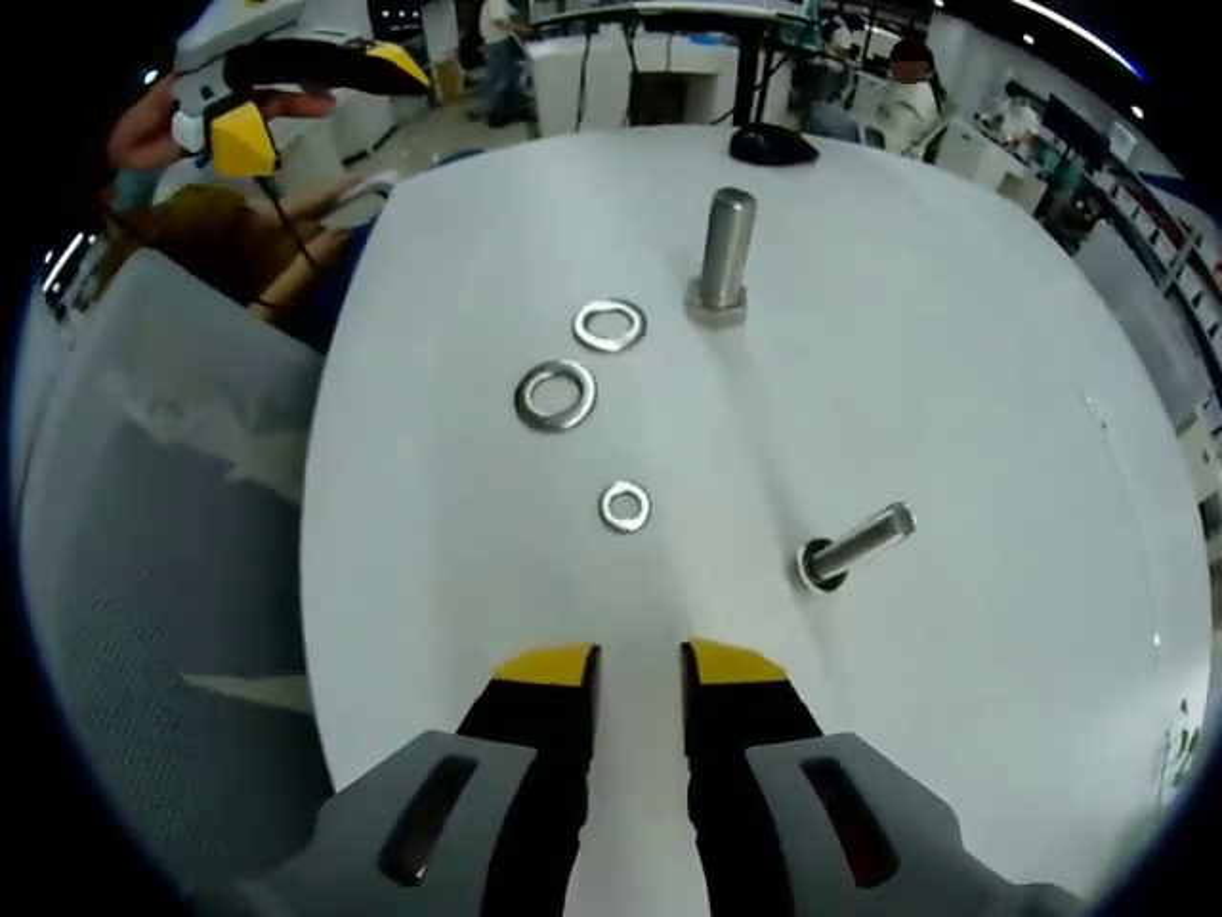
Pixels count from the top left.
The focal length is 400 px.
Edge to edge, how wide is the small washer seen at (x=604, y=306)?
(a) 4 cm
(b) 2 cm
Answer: a
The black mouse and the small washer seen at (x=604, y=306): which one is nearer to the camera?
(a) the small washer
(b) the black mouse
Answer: a
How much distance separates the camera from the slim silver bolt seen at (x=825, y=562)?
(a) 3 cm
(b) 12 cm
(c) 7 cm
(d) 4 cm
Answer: b
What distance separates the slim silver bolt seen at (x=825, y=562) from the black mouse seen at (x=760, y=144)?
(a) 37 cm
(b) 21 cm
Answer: a
